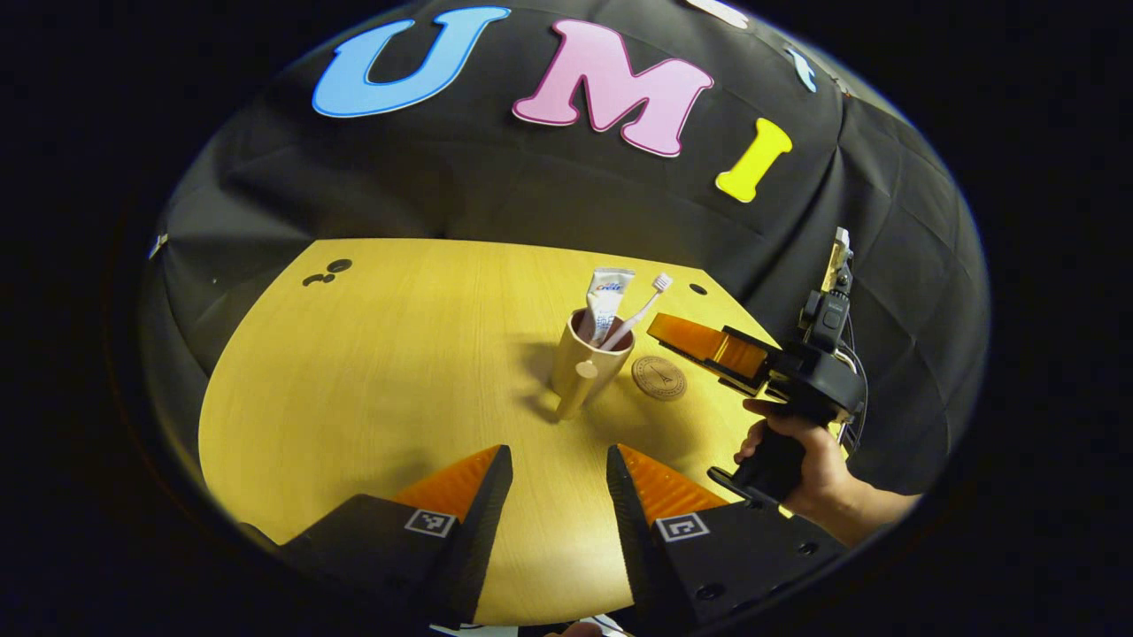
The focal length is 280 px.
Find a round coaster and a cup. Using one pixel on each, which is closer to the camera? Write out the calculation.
Round coaster: at (658, 377), depth ≈ 40.8 cm
Cup: at (584, 370), depth ≈ 25.1 cm
Depths: 25.1 < 40.8
Answer: cup
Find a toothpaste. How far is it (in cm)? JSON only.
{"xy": [612, 280], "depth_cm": 27.6}
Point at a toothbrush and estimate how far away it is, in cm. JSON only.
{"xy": [662, 281], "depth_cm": 29.2}
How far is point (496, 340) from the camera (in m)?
0.385
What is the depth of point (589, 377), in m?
0.246
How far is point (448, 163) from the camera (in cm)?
40.5
